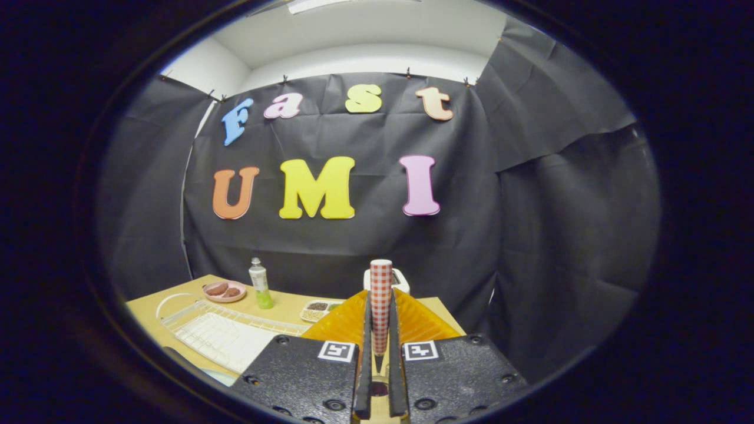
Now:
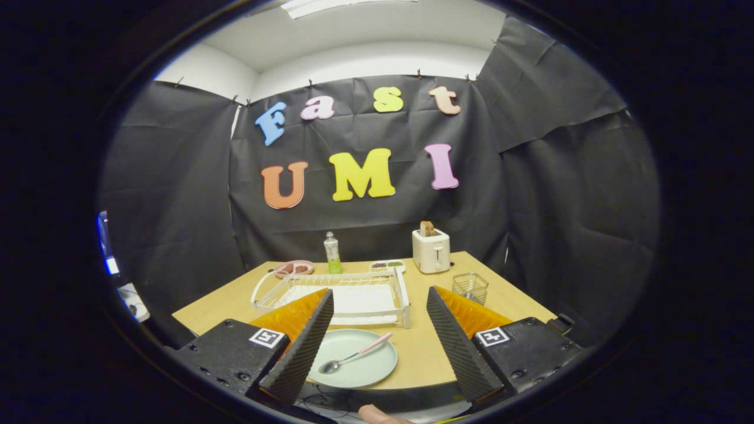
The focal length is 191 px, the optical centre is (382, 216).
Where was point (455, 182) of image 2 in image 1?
[434, 208]
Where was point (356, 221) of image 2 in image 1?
[302, 245]
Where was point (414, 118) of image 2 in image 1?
[392, 122]
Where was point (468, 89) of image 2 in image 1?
[464, 93]
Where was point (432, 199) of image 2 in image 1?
[402, 228]
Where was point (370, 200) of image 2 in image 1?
[322, 222]
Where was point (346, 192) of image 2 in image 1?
[294, 209]
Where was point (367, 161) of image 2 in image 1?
[324, 171]
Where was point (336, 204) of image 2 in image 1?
[282, 221]
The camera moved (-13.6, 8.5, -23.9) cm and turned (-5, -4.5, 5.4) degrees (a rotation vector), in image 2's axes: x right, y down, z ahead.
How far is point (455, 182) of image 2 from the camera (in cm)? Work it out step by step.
Same point in image 1: (434, 208)
Lens distortion: too large to triangulate
Estimated depth ≈ 102.4 cm
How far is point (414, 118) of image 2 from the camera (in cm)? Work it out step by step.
Same point in image 1: (392, 122)
Lens distortion: too large to triangulate
Estimated depth ≈ 100.5 cm
